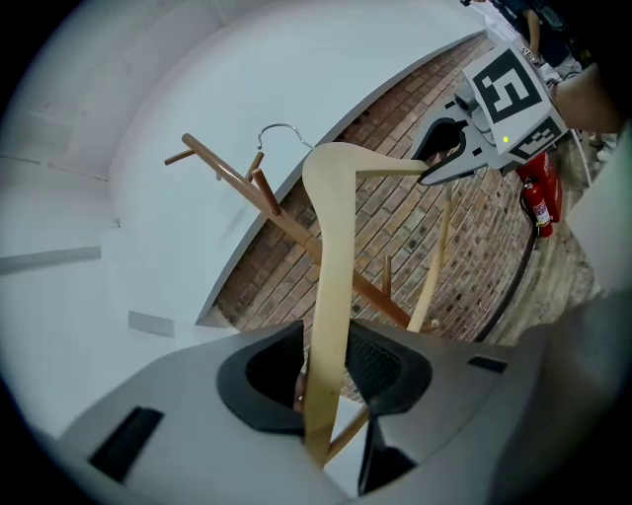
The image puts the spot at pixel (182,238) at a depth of 0.485 meters.
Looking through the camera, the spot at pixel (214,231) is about 0.471 meters away.
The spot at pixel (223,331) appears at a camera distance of 0.618 meters.
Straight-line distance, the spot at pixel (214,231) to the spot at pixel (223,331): 0.508 meters.
